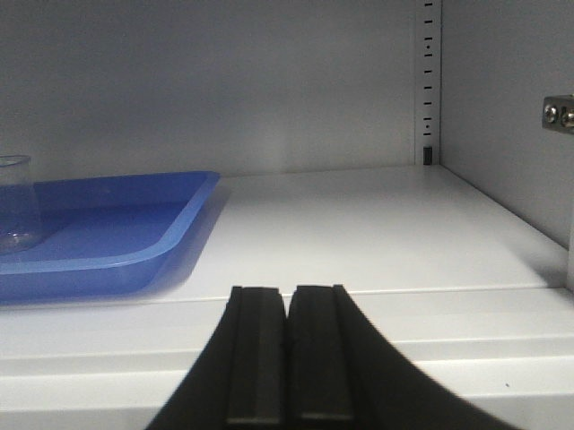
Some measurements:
Operator: nearer the camera? pixel (276, 416) or pixel (344, 15)
Answer in a sentence.
Robot: For pixel (276, 416) versus pixel (344, 15), closer to the camera is pixel (276, 416).
Operator: nearer the camera? pixel (566, 249) or pixel (391, 42)
Answer in a sentence.
Robot: For pixel (566, 249) versus pixel (391, 42), closer to the camera is pixel (566, 249).
Operator: nearer the camera? pixel (87, 140) or pixel (509, 35)
Answer in a sentence.
Robot: For pixel (87, 140) versus pixel (509, 35), closer to the camera is pixel (509, 35).
Operator: I want to know how far pixel (391, 42) is from pixel (509, 35). Answer in a sentence.
Robot: The vector from pixel (391, 42) to pixel (509, 35) has a length of 21.9 centimetres.
Operator: Where along the depth axis is pixel (204, 73), counting from the camera? Answer in a sentence.
Robot: Seen from the camera, pixel (204, 73) lies at a depth of 59.2 centimetres.
